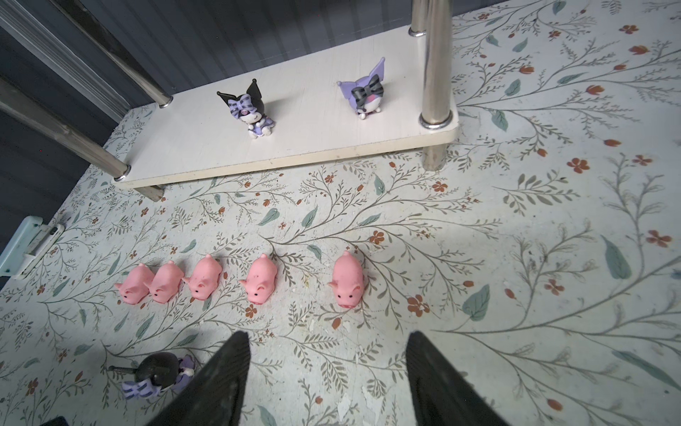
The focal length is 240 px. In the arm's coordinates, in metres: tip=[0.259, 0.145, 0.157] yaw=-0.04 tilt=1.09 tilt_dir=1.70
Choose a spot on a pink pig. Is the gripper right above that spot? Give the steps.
Pink pig: at (259, 283)
Spot straight below the gripper: (377, 364)
Error right in the image ≈ -0.115 m
Error up in the image ≈ 0.071 m
Image right, in the arm's axes = (cos(yaw), sin(yaw)) = (cos(-0.04), sin(-0.04)) = (0.999, -0.040)
Image up, in the arm's axes = (-sin(yaw), cos(yaw)) = (0.040, 0.999)
Move = error right * image right + error up * image up = -0.115 * (0.999, -0.040) + 0.071 * (0.040, 0.999) = (-0.112, 0.076) m
Goal = tip + move = (0.259, 0.145) + (-0.112, 0.076) = (0.147, 0.221) m
Distance to move = sqrt((-0.112)^2 + 0.076^2) = 0.135 m
Lined up (within 0.02 m)? 0.135 >= 0.02, so no
